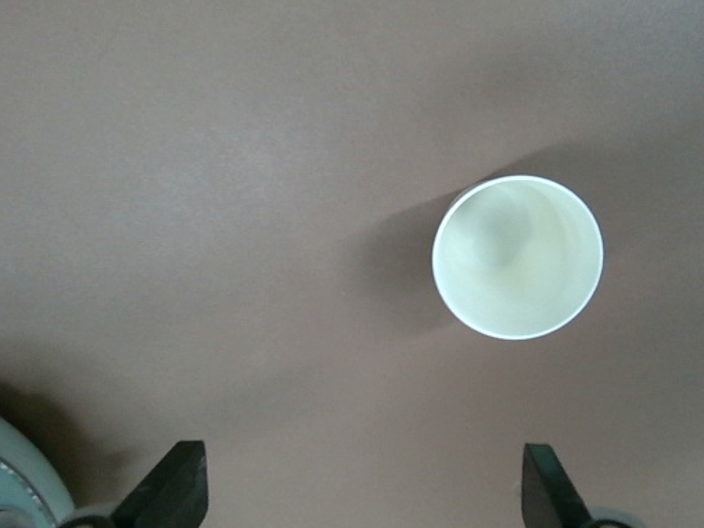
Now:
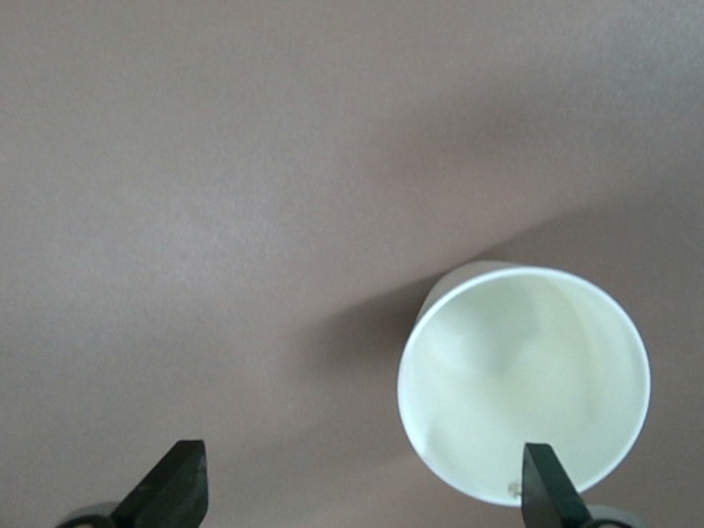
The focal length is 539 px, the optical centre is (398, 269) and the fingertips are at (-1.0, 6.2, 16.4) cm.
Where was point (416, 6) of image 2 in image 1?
out of view
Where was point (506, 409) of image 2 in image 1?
[509, 290]
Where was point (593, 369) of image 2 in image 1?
[569, 256]
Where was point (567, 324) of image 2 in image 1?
[552, 226]
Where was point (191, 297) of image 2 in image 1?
[269, 210]
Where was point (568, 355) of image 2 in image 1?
[553, 249]
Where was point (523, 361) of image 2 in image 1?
[520, 256]
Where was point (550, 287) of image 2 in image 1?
[538, 193]
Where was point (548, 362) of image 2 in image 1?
[537, 257]
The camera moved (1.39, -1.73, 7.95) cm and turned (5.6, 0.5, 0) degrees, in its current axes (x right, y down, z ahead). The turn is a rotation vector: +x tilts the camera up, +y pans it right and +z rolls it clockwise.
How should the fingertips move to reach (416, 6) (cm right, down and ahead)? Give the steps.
Match in image 1: out of view, so can't triangulate
Estimated depth ≈ 22.5 cm
Right of the camera = (x - centre x) · depth / focal length = (416 - 398) · 22.5 / 539 = 0.8 cm
Down from the camera = (y - centre y) · depth / focal length = (6 - 269) · 22.5 / 539 = -11.0 cm
From the fingertips = (right, down, depth) - fingertips = (0.8, -11.0, 22.5) - (-1.0, 6.2, 16.4) = (1.8, -17.2, 6.1) cm
Between the fingers? no
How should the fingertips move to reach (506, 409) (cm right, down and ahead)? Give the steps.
Match in image 1: (509, 290)
Lens distortion: small
With the camera's turn undone = (509, 290) rotated by (-5.6, -0.5, 0) degrees = (505, 343)
Parallax in y = 343 - 409 = -66 px
Pixels from centre = 343 - 269 = 74 px
Depth = (focal length · move down - pixels from centre · move ahead) / parallax = (539 · (-1.73) - 74 · 7.95) / (-66) = (-932.47 - 588.3) / (-66) = -1520.77 / (-66) = 23.0 cm
Right of the camera = (x - centre x) · depth / focal length = (506 - 398) · 23.0 / 539 = 4.6 cm
Down from the camera = (y - centre y) · depth / focal length = (409 - 269) · 23.0 / 539 = 6.0 cm
From the fingertips = (right, down, depth) - fingertips = (4.6, 6.0, 23.0) - (-1.0, 6.2, 16.4) = (5.6, -0.2, 6.6) cm
Between the fingers? no
